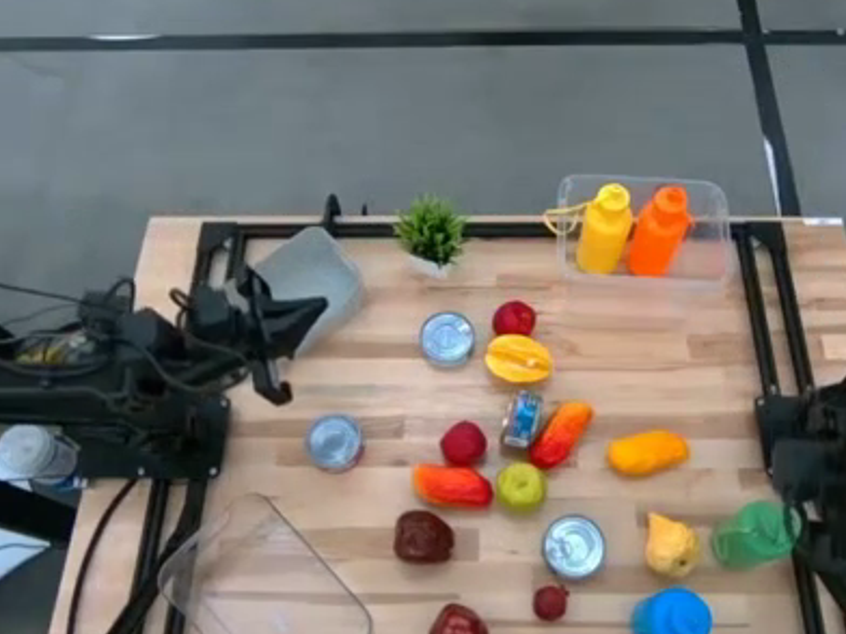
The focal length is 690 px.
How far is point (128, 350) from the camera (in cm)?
71.8
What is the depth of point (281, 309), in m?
0.80
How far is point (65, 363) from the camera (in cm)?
80.1
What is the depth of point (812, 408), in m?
0.75
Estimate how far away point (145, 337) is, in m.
0.72
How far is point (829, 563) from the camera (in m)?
0.66
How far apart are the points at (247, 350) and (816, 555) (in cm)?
63.8
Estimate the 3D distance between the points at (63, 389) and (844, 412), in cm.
87.5
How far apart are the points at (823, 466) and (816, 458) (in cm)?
1.0
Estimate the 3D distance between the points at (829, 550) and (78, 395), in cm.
83.2
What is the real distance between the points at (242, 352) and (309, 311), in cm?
8.9
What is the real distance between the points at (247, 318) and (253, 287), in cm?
5.0
